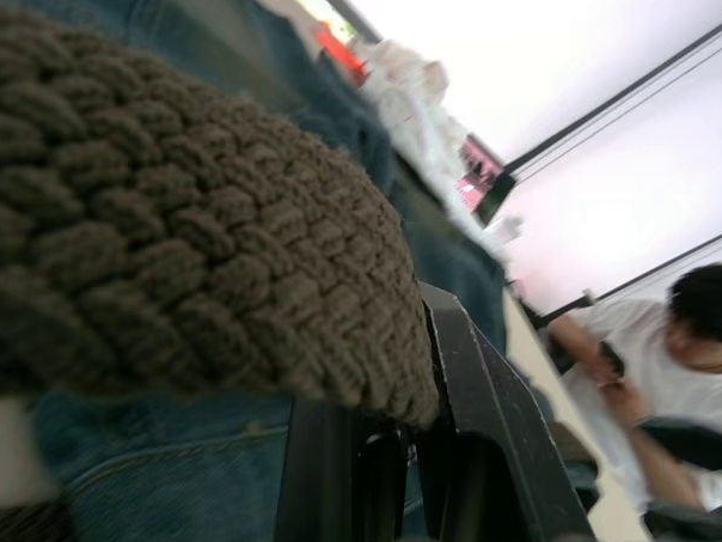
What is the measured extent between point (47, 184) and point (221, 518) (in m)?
0.118

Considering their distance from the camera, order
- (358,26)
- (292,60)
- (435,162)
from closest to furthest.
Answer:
1. (292,60)
2. (435,162)
3. (358,26)

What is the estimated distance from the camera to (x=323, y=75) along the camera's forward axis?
43.5 centimetres

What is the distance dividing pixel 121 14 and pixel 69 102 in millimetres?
253

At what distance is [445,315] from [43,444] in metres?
0.106

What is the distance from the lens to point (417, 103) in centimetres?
55.8

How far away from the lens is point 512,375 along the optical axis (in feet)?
0.222

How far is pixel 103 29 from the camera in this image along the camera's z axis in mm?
227

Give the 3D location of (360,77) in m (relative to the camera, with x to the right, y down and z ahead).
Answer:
(-0.001, -0.230, 0.555)

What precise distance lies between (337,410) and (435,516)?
20mm

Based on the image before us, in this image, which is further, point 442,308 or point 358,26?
point 358,26

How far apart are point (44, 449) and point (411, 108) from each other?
1.658 ft

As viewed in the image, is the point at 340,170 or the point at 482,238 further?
the point at 482,238

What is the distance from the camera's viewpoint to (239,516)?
136mm

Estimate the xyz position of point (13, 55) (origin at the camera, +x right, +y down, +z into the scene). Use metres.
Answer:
(-0.033, -0.020, 0.044)

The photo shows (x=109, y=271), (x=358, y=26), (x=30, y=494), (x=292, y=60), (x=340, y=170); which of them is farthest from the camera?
(x=358, y=26)

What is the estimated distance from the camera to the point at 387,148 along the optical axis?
0.427 m

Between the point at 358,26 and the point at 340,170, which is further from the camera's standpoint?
the point at 358,26

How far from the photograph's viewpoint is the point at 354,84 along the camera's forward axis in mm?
518

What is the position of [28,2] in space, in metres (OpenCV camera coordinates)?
(-0.141, -0.113, 0.195)

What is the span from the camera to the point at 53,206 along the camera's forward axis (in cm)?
4.2

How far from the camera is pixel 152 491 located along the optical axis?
4.77 inches

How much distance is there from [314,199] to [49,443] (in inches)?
4.08
